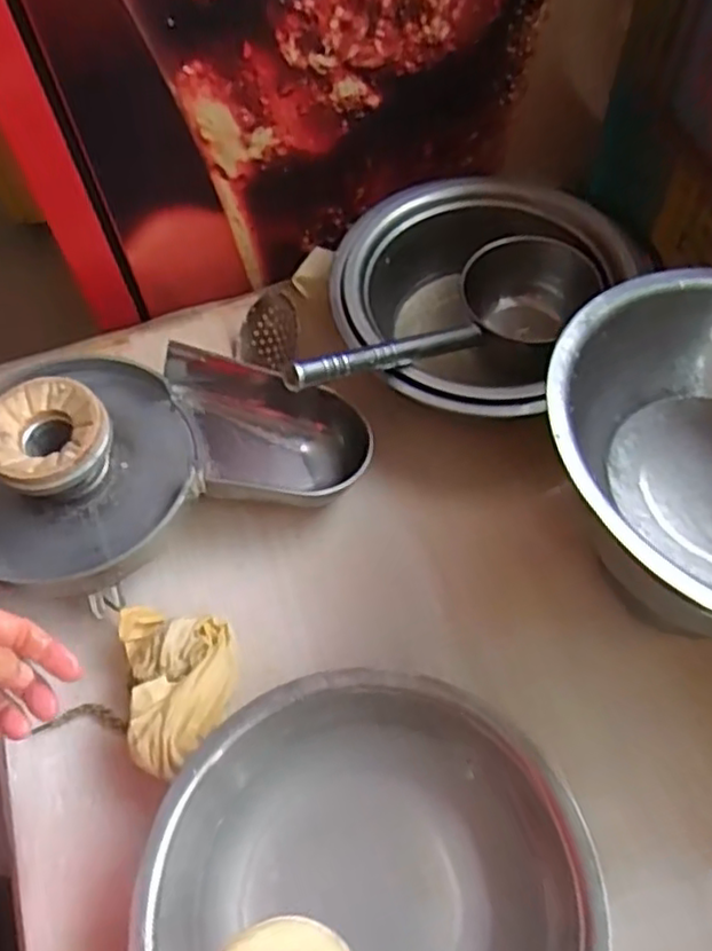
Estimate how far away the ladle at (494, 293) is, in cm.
73.4
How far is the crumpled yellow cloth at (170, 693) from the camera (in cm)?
62.2
